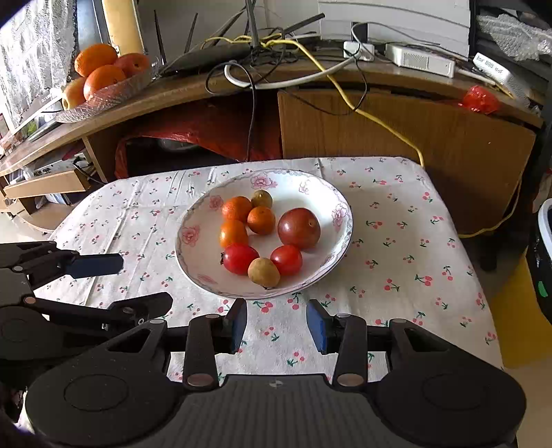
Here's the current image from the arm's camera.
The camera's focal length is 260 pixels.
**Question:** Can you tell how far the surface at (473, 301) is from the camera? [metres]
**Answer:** 0.19 metres

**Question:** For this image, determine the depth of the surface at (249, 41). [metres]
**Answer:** 0.42 metres

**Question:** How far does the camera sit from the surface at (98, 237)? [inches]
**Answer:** 13 inches

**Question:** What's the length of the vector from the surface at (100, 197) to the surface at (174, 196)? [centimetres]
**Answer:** 18 centimetres

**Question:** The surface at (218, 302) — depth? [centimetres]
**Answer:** 24 centimetres

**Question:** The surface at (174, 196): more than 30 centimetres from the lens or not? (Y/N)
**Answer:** Y

